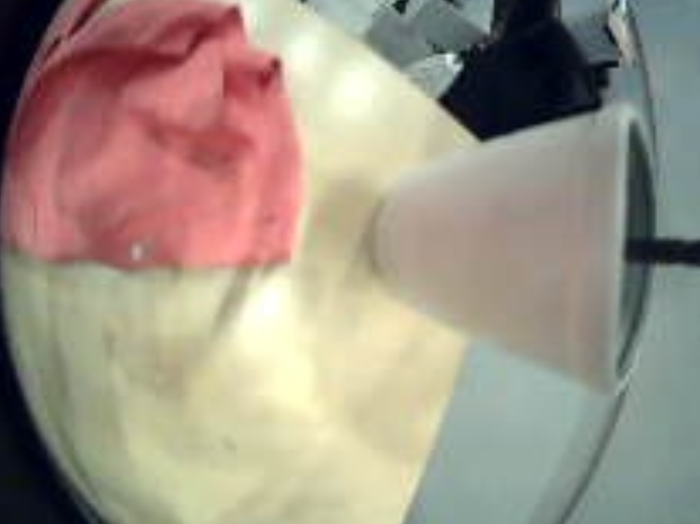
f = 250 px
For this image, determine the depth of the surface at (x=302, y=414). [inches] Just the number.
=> 9.7
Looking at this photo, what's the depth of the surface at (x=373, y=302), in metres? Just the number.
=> 0.259
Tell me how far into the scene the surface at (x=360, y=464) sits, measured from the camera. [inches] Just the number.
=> 10.8
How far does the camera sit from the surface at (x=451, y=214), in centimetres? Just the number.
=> 13.9
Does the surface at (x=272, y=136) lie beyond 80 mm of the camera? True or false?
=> true
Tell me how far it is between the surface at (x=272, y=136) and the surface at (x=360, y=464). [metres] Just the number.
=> 0.358
